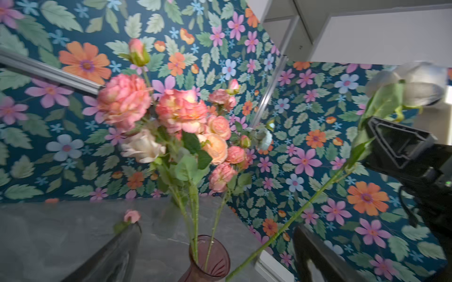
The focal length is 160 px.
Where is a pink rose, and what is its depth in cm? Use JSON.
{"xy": [222, 175], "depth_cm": 38.3}
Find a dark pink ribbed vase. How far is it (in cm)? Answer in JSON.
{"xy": [219, 263], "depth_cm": 36.4}
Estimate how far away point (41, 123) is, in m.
0.459
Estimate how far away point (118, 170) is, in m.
0.637
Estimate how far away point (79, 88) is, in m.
0.456
